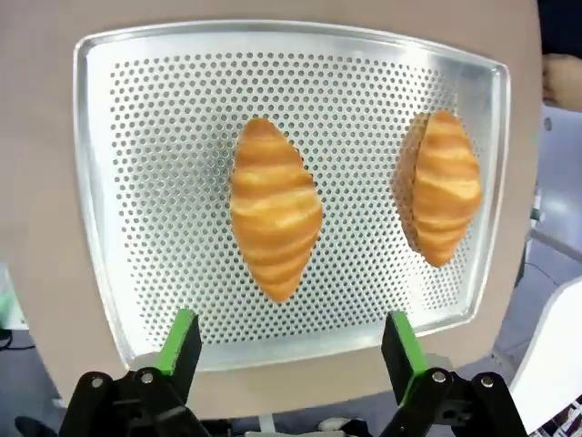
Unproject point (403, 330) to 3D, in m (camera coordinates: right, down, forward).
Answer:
(0.042, 0.039, 0.114)

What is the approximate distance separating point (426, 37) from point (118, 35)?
0.265m

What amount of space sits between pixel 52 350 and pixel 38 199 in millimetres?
168

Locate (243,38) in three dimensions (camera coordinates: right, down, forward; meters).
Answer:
(-0.038, -0.144, 0.225)

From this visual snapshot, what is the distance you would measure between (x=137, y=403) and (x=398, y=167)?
0.272 m

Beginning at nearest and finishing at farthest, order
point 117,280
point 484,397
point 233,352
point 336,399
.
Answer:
point 484,397, point 117,280, point 233,352, point 336,399

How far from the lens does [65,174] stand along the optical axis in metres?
0.227

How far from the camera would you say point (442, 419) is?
8.0cm

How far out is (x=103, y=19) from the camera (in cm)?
19.5

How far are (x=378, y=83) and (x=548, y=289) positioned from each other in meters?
2.325

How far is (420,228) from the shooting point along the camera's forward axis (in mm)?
288

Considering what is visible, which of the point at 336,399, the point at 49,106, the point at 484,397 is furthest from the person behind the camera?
the point at 336,399

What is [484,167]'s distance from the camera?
1.009 feet

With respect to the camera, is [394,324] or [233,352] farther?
[233,352]

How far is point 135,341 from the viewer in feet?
0.924

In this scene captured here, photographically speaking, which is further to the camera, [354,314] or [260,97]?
[354,314]

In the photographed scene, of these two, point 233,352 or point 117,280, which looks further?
point 233,352

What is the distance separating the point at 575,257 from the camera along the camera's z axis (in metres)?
1.175

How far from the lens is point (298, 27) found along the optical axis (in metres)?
0.225

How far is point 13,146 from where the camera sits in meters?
0.206

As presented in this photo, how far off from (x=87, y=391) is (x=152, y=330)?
224 millimetres

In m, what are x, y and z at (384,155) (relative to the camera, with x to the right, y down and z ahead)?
(0.082, -0.062, 0.280)

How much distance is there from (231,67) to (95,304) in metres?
0.243
